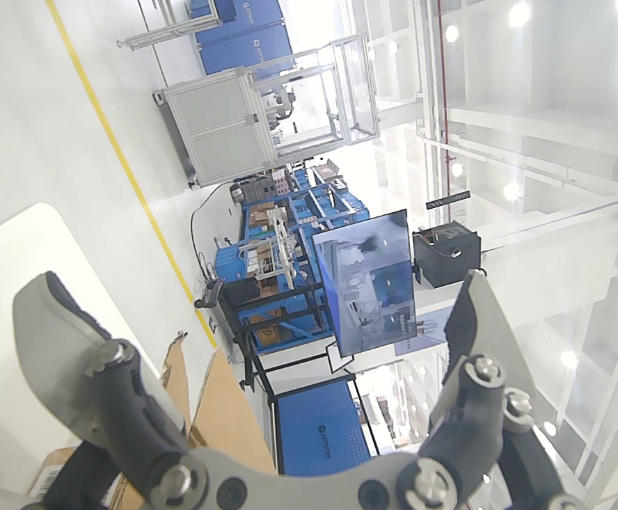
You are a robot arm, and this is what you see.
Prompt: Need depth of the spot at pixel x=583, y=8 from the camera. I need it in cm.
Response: Around 359 centimetres

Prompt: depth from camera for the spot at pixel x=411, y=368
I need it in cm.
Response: Around 575 centimetres

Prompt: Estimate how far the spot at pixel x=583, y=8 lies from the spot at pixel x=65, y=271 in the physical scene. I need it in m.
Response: Around 5.49 metres

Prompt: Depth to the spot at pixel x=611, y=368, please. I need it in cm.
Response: Around 404 centimetres

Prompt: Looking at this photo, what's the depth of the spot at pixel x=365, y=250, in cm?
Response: Around 282 centimetres

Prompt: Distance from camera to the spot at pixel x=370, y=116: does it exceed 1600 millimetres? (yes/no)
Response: Yes

